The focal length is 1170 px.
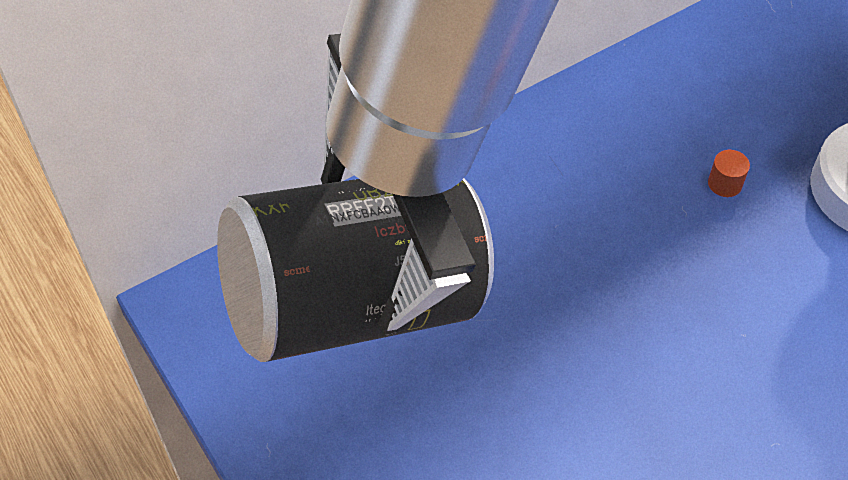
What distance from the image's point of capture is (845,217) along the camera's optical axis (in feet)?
2.96

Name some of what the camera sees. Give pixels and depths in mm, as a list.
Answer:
- cylinder (728, 173): 914 mm

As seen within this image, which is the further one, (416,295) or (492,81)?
(416,295)

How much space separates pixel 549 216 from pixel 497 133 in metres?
0.09

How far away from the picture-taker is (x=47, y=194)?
67.55 inches

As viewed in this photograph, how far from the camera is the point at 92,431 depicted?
1500mm

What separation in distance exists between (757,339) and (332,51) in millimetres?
484

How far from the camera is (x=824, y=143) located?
92.4 cm

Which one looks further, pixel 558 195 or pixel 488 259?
pixel 558 195

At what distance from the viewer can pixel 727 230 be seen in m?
0.92

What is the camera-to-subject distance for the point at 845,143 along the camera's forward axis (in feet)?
3.02

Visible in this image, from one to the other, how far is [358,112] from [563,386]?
0.45 metres

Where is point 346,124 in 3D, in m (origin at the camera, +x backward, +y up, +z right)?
(-0.439, 0.043, -0.029)

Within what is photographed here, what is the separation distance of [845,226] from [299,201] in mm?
552

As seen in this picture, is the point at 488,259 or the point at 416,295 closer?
the point at 416,295

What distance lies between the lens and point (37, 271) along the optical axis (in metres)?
1.64

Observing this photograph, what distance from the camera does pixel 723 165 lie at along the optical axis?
3.013 feet

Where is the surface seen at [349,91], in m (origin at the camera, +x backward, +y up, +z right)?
(-0.430, 0.054, -0.027)
